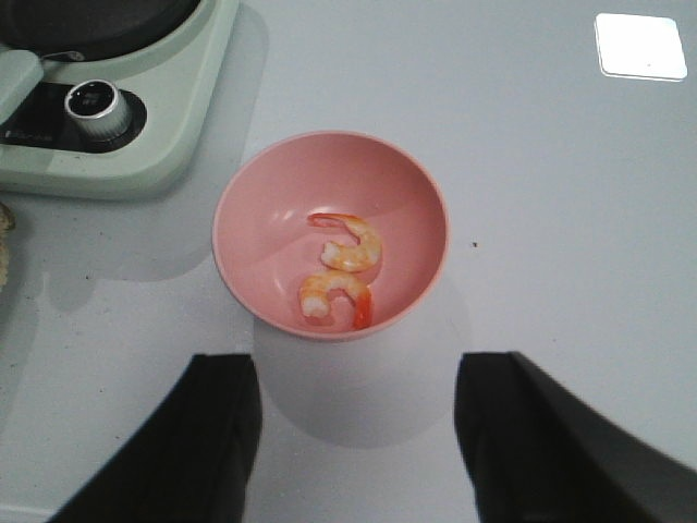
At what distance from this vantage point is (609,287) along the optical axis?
354mm

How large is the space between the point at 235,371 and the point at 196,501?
33mm

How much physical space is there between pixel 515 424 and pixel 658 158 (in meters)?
0.383

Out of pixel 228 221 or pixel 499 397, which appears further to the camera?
pixel 228 221

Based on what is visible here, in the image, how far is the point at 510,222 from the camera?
0.375 metres

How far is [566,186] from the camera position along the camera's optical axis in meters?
0.389

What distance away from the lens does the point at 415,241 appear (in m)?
0.334

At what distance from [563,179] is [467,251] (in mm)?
95

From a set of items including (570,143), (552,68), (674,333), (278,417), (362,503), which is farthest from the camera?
(552,68)

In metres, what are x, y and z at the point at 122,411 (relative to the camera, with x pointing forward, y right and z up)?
(0.318, -0.131, -0.095)

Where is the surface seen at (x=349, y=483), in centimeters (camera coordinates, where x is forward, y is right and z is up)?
(30.1, 0.2, -13.1)

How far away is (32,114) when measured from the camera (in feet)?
1.098

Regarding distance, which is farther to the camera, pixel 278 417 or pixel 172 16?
pixel 172 16

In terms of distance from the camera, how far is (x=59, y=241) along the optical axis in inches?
14.41

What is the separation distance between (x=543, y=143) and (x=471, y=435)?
1.146 feet

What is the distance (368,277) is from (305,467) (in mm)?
118

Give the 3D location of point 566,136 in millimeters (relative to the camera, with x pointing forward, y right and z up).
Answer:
(410, 168, 85)

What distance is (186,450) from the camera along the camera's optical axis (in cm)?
8.4

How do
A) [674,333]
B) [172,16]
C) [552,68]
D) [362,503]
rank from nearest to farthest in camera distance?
1. [362,503]
2. [674,333]
3. [172,16]
4. [552,68]

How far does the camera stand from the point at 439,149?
0.404 meters

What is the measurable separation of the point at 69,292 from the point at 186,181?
0.353 feet

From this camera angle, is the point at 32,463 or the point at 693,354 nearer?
the point at 32,463

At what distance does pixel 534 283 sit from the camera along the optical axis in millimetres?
354
